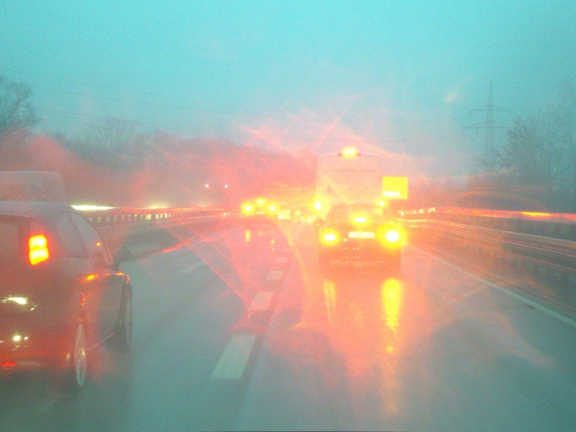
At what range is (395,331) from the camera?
24076 millimetres

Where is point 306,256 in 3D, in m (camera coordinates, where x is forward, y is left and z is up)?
(24.06, -0.36, -0.78)

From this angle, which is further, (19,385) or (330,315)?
(330,315)

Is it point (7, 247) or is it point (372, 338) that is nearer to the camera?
point (7, 247)

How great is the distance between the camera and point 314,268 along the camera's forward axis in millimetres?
24099

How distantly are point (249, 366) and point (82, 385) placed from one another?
308cm

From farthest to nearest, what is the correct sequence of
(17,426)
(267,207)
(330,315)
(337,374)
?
(267,207) → (330,315) → (337,374) → (17,426)

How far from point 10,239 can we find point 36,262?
8.6 inches

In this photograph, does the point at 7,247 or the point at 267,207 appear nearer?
the point at 7,247

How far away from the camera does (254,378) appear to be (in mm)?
10297

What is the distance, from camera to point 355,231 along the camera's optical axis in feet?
79.0

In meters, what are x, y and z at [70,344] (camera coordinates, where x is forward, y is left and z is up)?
(7.79, 1.37, -0.81)

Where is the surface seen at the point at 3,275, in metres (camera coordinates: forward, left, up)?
(7.81, 1.80, -0.38)

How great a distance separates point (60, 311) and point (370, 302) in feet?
54.8

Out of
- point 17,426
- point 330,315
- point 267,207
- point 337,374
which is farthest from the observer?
point 267,207

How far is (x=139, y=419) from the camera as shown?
7.98m

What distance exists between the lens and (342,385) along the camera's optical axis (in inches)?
389

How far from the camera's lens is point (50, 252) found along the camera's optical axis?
25.7 ft

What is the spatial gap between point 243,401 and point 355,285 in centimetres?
1508

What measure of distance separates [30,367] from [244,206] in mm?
57875

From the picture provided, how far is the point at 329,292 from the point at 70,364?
16.5 metres

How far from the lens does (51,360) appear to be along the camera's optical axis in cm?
780

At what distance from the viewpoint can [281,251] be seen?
79.2 feet
